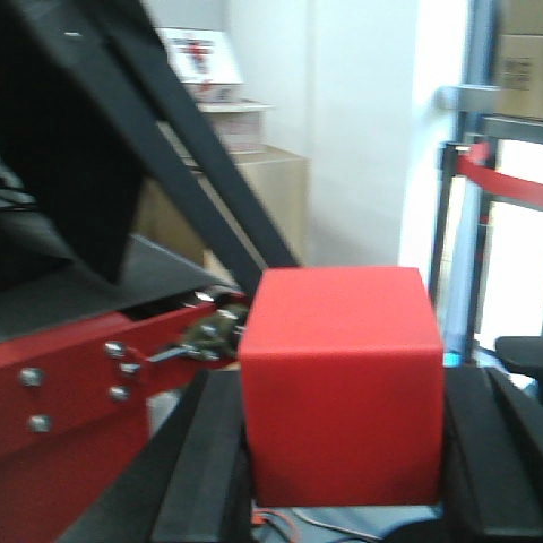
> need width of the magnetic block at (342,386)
approximately 3.3 centimetres
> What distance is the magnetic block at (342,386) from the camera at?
approximately 9.1 centimetres
